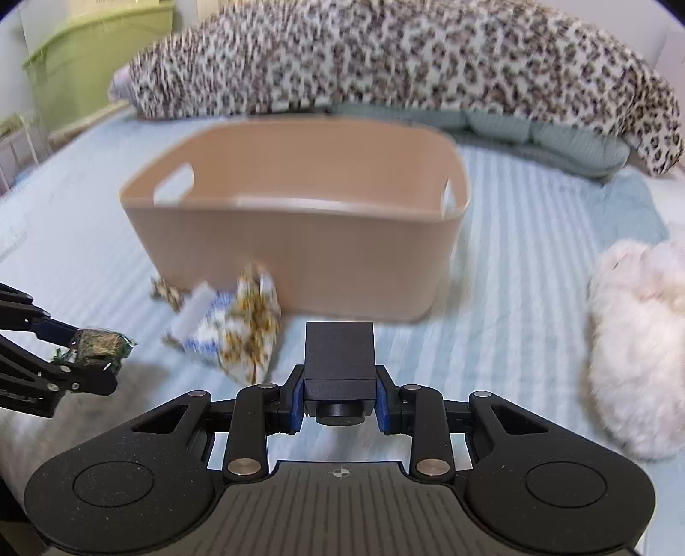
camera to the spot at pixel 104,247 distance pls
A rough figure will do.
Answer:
34 cm
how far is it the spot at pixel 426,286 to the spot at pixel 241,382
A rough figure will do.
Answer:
15 cm
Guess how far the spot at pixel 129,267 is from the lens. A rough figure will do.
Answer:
31 cm
